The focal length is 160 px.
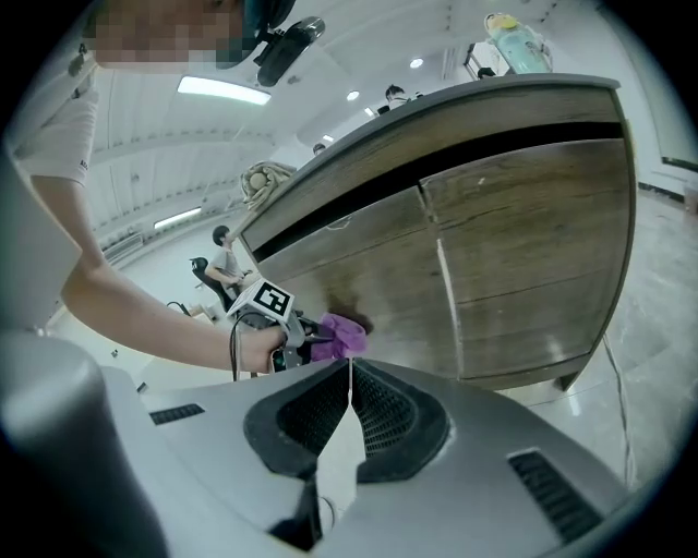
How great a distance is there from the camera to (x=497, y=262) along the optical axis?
188mm

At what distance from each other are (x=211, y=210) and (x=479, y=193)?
5.810 m

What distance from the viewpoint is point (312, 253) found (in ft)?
0.969

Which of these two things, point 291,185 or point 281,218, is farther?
point 281,218

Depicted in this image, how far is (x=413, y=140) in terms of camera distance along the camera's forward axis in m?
0.153

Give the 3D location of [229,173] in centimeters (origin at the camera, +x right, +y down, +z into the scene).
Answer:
(-278.8, -244.6, 292.3)

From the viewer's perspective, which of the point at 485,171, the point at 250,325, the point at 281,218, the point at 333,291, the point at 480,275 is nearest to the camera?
the point at 485,171

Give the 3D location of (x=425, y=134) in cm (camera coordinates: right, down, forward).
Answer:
(8.7, -16.8, 14.4)

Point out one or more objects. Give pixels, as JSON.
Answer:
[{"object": "grey countertop", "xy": [460, 89]}]

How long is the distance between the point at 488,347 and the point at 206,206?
552.1 centimetres

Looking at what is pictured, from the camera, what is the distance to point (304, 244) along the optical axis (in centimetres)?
29.1

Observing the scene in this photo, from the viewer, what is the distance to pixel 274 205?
0.269 meters

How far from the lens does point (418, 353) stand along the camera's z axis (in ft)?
1.099

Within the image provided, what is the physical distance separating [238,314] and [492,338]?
444mm

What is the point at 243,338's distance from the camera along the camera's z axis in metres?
0.203

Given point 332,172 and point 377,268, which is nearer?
point 332,172

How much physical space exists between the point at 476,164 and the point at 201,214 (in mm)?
5753

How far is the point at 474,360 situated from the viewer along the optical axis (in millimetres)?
288
